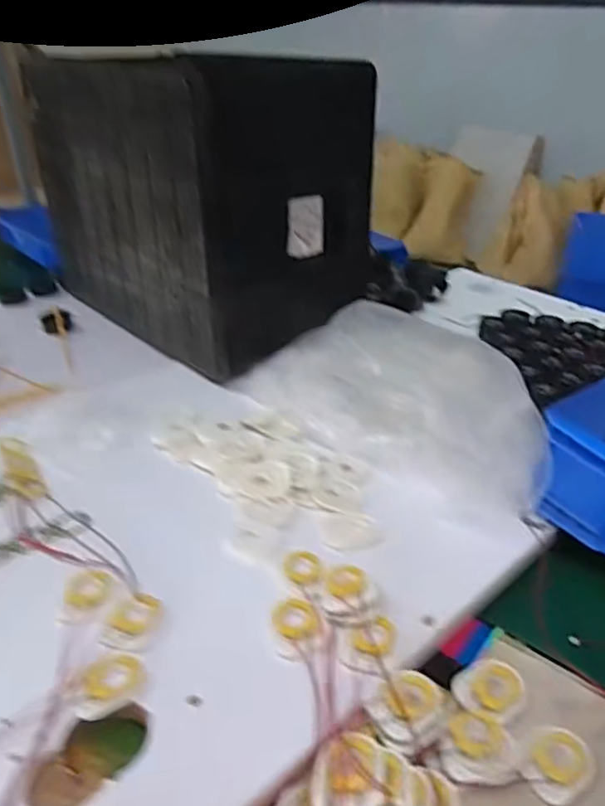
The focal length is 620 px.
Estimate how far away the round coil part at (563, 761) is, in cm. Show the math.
Edge pixels: (557, 726), (557, 805)
Physical span ≈ 6.2 cm
Span in pixels = 805 - 726 = 79 px
Depth = focal length · physical span / span in pixels = 620 · 6.2 / 79 = 48.7 cm
